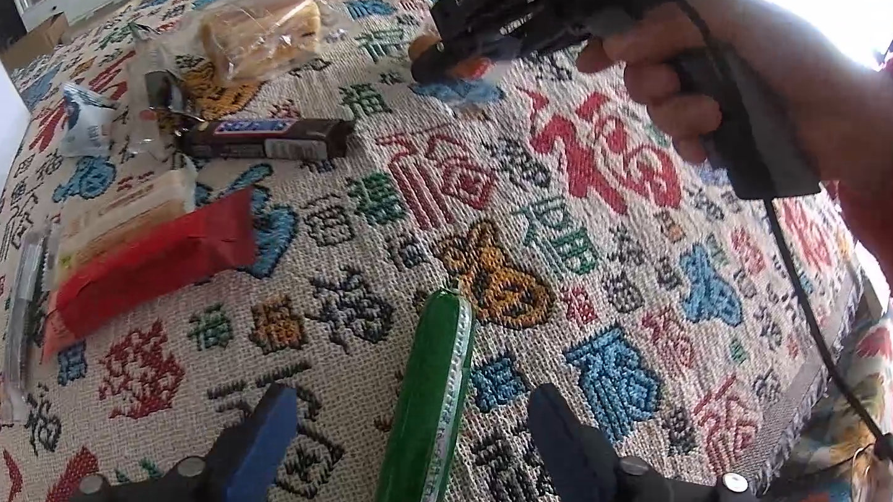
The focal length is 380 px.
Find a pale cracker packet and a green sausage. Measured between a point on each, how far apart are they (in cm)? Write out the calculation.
Pale cracker packet: at (124, 212), depth ≈ 14.5 cm
Green sausage: at (427, 420), depth ≈ 11.7 cm
Difference across the image ≈ 16.6 cm
Depth difference = 14.5 − 11.7 = 2.8 cm
Distance = √(difference across the image² + depth difference²) = √(16.6² + 2.8²) = 16.8 cm
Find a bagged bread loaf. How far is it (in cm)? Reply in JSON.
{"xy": [259, 33], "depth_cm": 17.7}
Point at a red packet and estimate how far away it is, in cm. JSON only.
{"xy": [152, 266], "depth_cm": 12.0}
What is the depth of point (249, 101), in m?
0.205
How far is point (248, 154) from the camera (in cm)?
17.8
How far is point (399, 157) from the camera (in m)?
0.190
